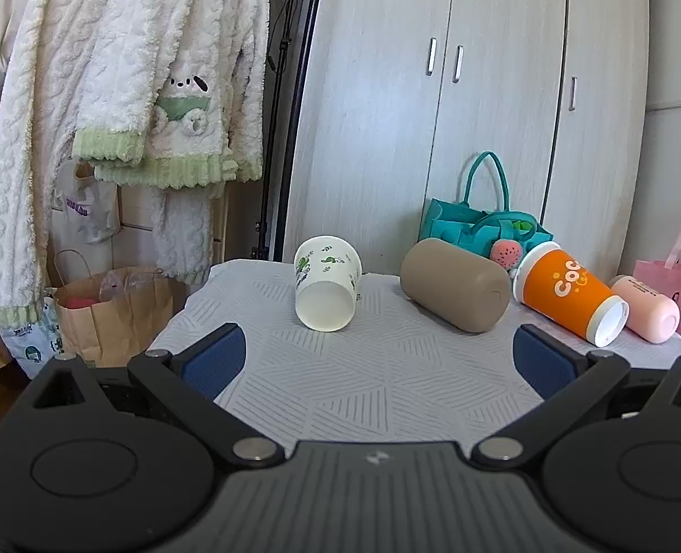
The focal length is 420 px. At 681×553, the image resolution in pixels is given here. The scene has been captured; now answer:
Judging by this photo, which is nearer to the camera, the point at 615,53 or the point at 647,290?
the point at 647,290

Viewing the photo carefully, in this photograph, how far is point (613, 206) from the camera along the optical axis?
3.564 ft

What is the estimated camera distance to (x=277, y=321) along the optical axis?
38.3cm

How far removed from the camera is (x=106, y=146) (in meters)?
0.522

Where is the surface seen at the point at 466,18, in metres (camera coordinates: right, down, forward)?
(0.322, -0.668, 0.901)

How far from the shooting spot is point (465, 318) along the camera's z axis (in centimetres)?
39.6

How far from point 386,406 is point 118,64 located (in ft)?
1.918

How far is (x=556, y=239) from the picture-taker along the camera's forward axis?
1.102m

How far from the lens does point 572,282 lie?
0.424 m

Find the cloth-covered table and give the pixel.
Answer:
(370,377)

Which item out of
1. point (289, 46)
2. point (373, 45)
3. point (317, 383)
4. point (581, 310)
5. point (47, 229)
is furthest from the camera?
point (289, 46)

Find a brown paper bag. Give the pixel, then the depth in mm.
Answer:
[112,316], 857 mm

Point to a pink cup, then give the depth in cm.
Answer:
[648,307], 40.9 cm

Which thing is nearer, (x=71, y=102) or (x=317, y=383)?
(x=317, y=383)

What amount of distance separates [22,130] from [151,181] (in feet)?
0.981

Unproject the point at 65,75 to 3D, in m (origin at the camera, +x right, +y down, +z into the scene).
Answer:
(-0.564, -0.377, 0.632)

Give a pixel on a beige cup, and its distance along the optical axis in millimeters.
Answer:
[454, 292], 400 millimeters

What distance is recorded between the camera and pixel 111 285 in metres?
0.954

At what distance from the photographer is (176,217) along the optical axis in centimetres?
98.7

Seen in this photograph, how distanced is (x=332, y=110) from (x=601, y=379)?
98.9 centimetres

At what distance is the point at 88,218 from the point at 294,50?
2.541 ft
